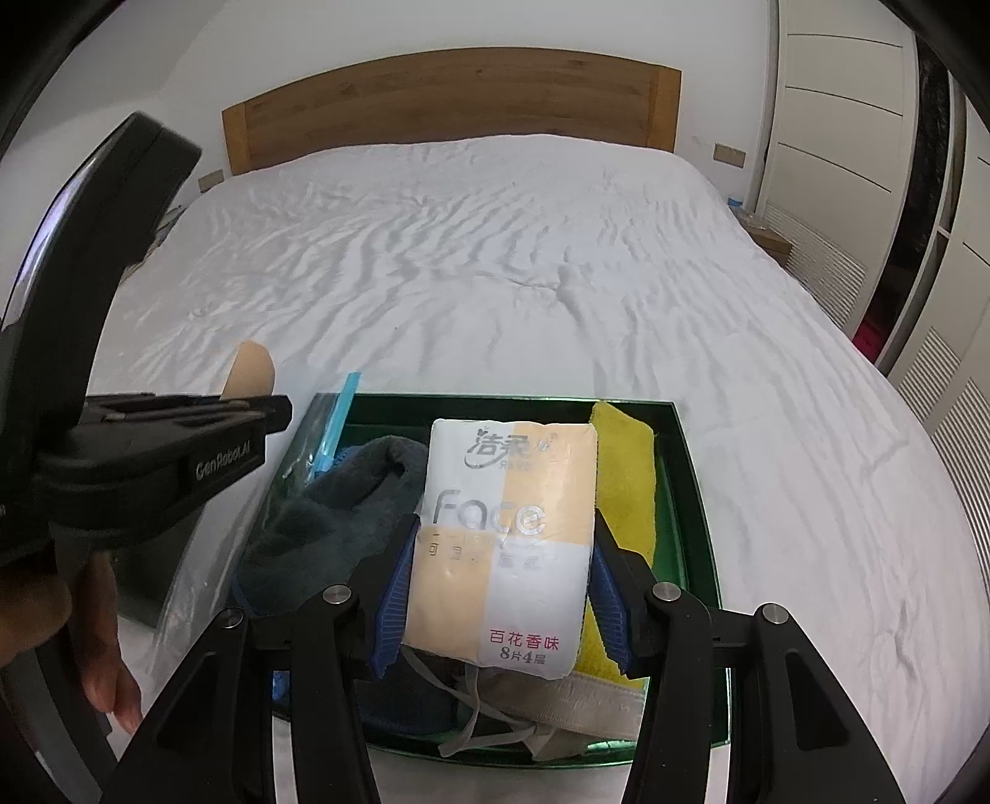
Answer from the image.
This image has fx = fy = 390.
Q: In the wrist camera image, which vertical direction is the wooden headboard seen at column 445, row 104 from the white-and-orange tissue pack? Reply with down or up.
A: Up
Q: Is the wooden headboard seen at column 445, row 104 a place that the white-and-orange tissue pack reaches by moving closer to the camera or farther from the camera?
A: Farther
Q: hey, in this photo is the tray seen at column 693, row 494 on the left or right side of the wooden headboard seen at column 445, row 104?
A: Right
